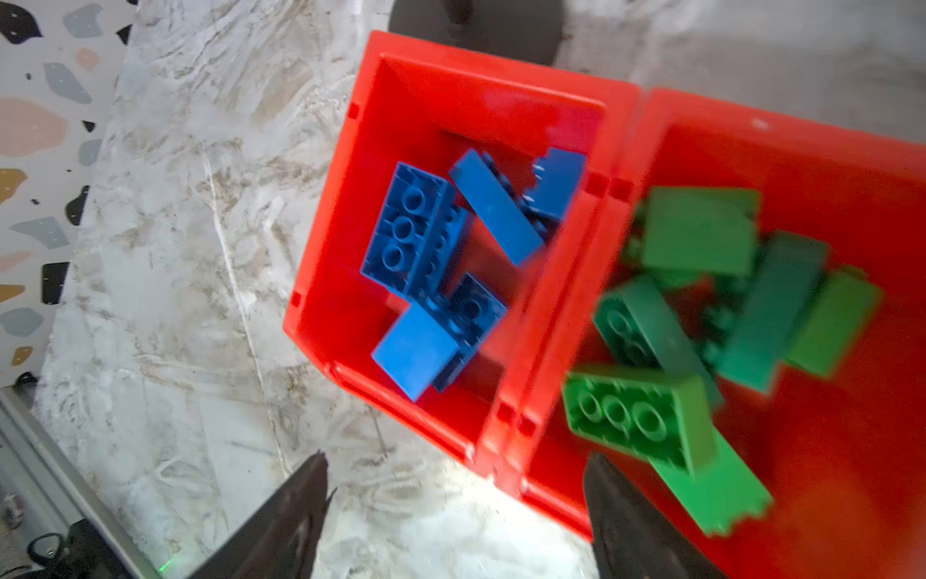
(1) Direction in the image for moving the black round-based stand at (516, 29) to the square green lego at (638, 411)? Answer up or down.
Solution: down
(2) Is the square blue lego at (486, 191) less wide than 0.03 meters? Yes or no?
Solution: yes
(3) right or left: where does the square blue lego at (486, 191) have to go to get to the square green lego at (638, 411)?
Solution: right
